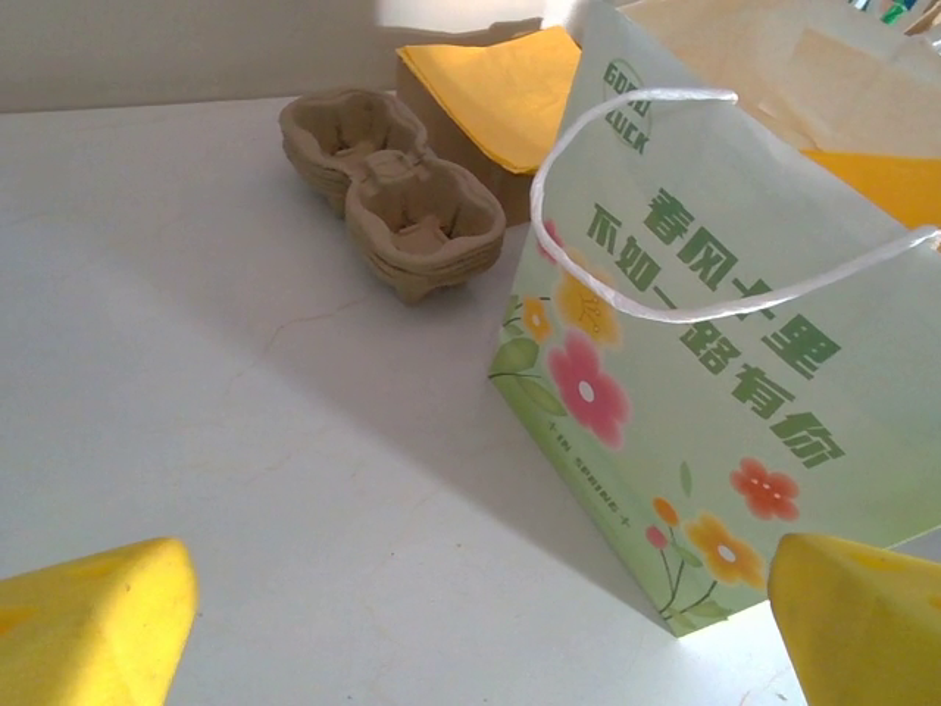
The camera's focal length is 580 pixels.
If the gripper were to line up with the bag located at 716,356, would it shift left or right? right
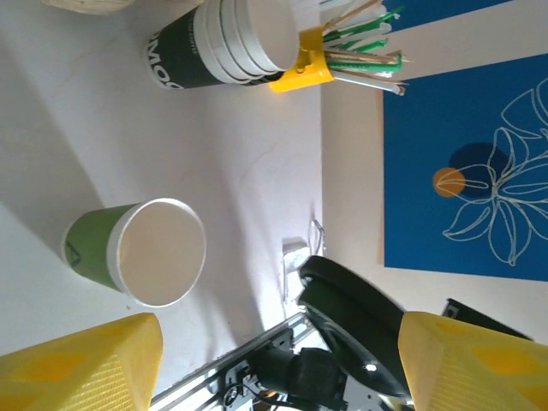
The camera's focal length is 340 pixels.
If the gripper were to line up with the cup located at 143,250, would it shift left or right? left
